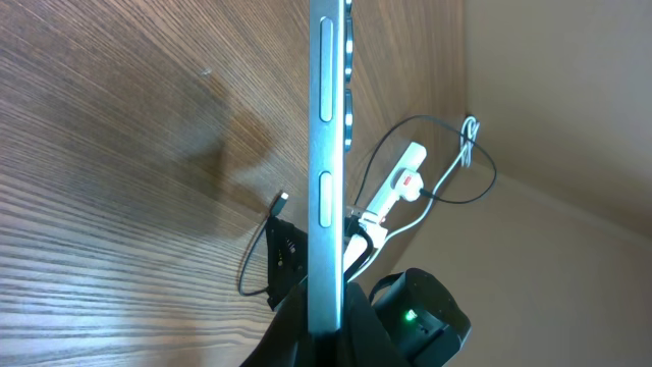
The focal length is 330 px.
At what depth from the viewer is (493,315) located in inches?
33.13

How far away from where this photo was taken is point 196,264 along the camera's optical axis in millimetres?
356

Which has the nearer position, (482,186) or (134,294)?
(134,294)

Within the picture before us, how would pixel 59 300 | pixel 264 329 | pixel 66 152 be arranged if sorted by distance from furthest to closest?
pixel 264 329, pixel 59 300, pixel 66 152

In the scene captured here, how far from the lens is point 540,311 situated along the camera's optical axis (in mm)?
811

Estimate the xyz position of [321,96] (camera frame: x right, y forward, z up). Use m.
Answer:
(-0.001, 0.070, 0.019)

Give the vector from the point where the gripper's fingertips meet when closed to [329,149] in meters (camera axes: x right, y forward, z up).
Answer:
(0.002, -0.025, 0.041)

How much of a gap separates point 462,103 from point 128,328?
734 millimetres

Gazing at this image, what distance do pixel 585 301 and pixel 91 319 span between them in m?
0.981

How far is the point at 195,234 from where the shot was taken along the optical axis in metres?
0.335

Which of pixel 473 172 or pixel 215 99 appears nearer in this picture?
pixel 215 99

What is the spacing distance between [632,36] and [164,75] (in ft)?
1.842

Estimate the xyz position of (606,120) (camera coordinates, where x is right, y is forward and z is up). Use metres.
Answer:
(0.487, 0.569, 0.111)

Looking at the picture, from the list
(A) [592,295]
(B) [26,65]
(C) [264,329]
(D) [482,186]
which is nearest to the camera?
(B) [26,65]

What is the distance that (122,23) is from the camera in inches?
8.16

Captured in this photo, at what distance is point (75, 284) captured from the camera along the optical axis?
10.45 inches

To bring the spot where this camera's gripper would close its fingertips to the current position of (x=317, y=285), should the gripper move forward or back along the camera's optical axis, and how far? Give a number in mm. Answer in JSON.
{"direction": "back", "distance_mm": 23}

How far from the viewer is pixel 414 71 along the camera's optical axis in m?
0.519

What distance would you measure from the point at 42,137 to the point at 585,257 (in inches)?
41.28

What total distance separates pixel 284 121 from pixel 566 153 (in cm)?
66.0

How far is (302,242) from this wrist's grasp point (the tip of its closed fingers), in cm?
26.0

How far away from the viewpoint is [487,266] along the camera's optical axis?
888 millimetres

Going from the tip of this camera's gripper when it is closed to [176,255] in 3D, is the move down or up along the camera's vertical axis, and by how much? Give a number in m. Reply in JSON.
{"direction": "down", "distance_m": 0.037}

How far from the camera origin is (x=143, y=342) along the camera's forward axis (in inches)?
13.80

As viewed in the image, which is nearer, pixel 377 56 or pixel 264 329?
pixel 377 56

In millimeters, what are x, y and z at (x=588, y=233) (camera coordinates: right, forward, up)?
(665, 832, -126)

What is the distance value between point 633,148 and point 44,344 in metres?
0.865
